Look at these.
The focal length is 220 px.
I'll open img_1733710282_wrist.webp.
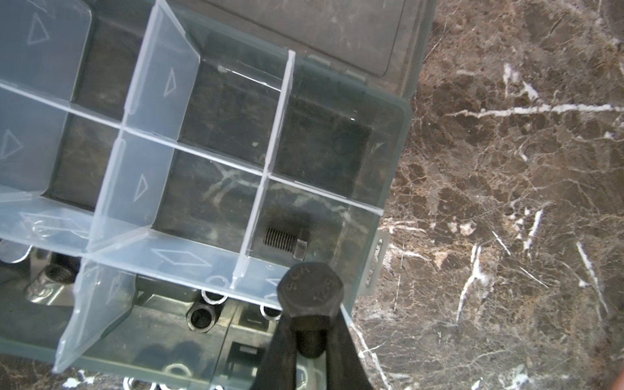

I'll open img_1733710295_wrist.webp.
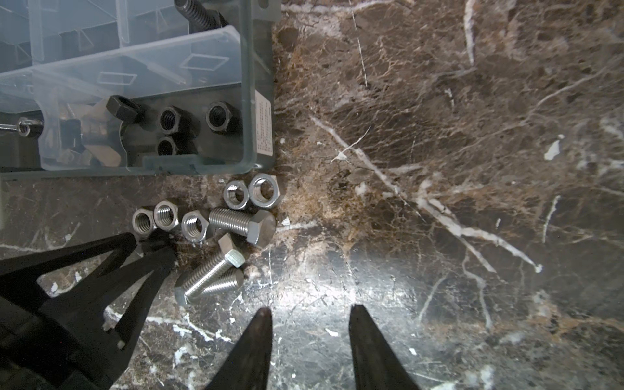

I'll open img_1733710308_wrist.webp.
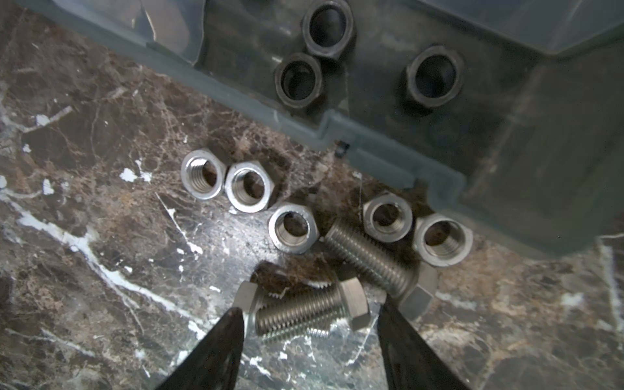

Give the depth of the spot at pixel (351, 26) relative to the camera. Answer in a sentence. The spot at pixel (351, 26) sits about 3.3 in away.
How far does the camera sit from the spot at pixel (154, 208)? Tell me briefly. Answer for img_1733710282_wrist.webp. Roughly 6.1 in.
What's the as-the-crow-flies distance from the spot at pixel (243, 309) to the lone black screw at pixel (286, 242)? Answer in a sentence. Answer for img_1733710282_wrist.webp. They're about 2.6 in apart.
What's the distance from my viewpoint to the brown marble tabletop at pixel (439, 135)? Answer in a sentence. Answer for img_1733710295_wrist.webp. I'd estimate 5.6 in.
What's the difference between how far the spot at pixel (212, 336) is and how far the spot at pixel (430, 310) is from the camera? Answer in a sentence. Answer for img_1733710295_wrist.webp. The spot at pixel (212, 336) sits 1.7 in further back.
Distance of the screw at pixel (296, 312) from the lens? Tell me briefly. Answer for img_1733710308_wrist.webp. Roughly 3.9 in from the viewpoint.
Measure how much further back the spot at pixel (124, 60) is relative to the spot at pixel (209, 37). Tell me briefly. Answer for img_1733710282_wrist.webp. Around 1.0 in, I think.
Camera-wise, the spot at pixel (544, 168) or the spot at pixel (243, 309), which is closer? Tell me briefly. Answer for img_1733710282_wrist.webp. Should be the spot at pixel (243, 309).
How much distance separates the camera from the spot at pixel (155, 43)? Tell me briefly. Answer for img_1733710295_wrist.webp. Depth: 4.7 in.
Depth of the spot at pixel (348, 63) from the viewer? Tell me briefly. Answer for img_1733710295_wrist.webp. Depth: 6.1 in.
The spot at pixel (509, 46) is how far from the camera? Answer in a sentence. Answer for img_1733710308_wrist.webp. The spot at pixel (509, 46) sits about 3.4 in away.
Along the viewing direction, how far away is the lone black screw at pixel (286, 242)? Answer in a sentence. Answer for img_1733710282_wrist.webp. The lone black screw at pixel (286, 242) sits about 6.8 in away.
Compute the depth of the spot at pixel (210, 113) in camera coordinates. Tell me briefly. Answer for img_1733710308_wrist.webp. Estimated at 4.5 in.
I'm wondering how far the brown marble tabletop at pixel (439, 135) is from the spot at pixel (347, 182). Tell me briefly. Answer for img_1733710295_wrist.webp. Around 2.6 in.
